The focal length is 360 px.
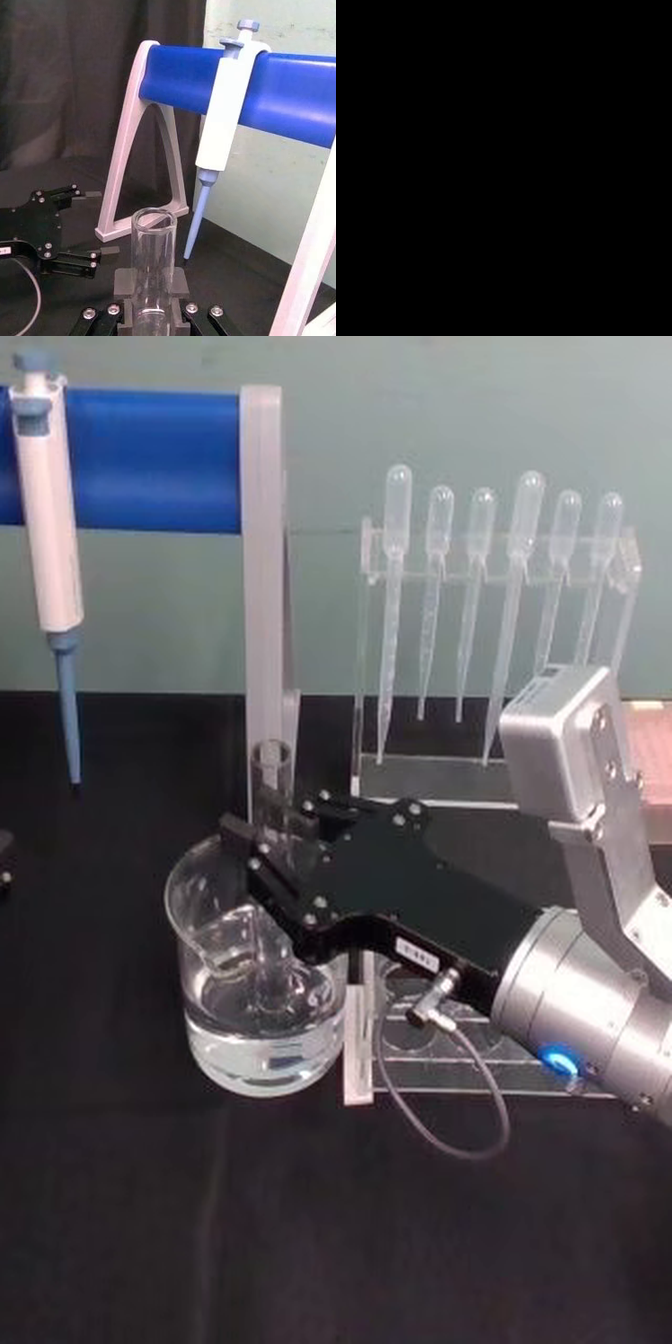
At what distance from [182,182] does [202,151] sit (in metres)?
0.248

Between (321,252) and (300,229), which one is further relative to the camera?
(300,229)

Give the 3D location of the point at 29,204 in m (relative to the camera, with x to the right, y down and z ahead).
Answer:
(-0.142, 0.037, 0.348)

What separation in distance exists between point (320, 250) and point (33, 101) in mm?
627

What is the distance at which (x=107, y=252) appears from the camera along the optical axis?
1.122 ft

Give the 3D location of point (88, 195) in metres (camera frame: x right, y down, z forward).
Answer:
(-0.089, 0.031, 0.390)

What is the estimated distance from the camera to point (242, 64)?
0.327 meters

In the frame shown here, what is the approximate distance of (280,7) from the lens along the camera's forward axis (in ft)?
2.406

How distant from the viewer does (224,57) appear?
1.086 ft

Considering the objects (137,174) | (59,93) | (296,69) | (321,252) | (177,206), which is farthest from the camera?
(137,174)

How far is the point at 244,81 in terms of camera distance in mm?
333

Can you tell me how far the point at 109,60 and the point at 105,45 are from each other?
3.4cm

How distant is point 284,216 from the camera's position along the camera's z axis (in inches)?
33.42

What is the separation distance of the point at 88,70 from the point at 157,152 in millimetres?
281

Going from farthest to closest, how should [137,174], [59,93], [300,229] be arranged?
[137,174], [300,229], [59,93]

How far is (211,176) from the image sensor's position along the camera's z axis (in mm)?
355

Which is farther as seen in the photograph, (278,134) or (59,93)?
(59,93)

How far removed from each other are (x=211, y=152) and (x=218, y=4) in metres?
0.609

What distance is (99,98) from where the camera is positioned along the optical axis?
804 millimetres

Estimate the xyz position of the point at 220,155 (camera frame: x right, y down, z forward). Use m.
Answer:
(0.049, -0.013, 0.347)

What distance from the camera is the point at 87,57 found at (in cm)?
75.6

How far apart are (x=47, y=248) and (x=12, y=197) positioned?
35.4 centimetres
